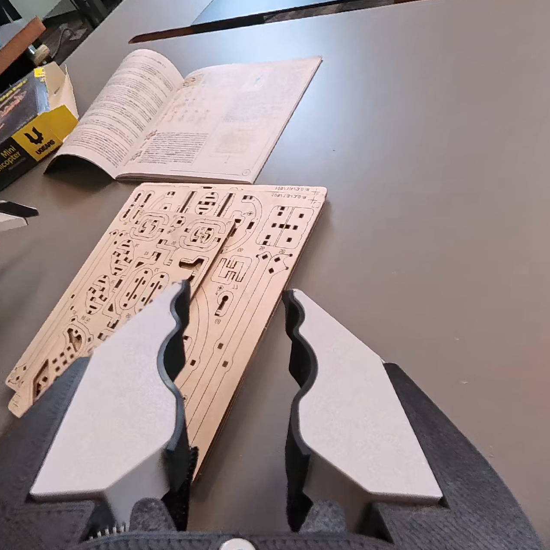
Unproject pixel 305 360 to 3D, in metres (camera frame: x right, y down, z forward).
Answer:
(0.008, 0.026, 0.099)

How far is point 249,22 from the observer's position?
1.431ft

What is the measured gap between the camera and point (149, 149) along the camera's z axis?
32.1 cm

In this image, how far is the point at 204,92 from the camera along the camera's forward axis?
1.140 feet

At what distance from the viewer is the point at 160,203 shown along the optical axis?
269mm

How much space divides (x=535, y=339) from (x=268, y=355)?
0.367ft

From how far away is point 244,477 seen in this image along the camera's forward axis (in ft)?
0.474

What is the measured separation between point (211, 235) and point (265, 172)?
0.232 ft

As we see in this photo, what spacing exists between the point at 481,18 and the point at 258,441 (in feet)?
1.033

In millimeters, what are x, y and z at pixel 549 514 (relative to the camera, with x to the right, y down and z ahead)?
(89, 80, 115)

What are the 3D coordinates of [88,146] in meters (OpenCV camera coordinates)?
(-0.175, -0.115, 0.324)

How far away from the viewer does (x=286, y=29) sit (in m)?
0.377

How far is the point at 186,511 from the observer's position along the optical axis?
14.1 centimetres

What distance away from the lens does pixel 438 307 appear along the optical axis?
0.168 meters

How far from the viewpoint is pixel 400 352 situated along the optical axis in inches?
6.29
